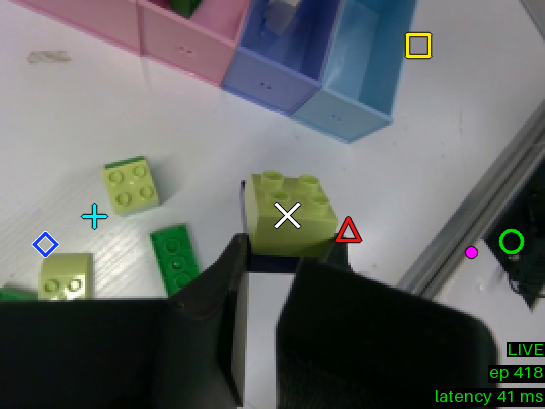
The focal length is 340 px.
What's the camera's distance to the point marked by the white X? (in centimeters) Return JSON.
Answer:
{"estimate_cm": 12.6}
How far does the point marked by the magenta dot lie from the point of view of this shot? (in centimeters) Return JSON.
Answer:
{"estimate_cm": 40.1}
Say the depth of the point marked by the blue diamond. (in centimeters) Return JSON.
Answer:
{"estimate_cm": 26.5}
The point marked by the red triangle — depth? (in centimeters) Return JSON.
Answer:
{"estimate_cm": 35.7}
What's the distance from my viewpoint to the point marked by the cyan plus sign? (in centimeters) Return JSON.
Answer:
{"estimate_cm": 27.9}
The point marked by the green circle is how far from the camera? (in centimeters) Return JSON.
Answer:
{"estimate_cm": 42.1}
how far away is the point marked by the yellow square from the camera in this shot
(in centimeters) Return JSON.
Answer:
{"estimate_cm": 41.2}
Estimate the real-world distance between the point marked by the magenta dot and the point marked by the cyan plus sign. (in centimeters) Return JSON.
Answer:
{"estimate_cm": 41.1}
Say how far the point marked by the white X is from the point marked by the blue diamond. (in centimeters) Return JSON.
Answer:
{"estimate_cm": 23.5}
